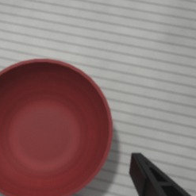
Query: what depth is the bowl at (40, 131) at
[1] 89 cm [2] 48 cm [3] 14 cm [4] 26 cm
Result: [4] 26 cm
Query: I need to know if the spot at pixel (64, 173) is closer than 40 cm to the camera.
[1] Yes [2] No
Result: [1] Yes
Query: Need depth of the spot at pixel (116, 161) from the camera.
[1] 26 cm [2] 38 cm
Result: [1] 26 cm
Query: How far apart, point to point, are the bowl at (40, 131) and the spot at pixel (119, 95)?
[1] 3 cm [2] 5 cm [3] 9 cm
Result: [3] 9 cm
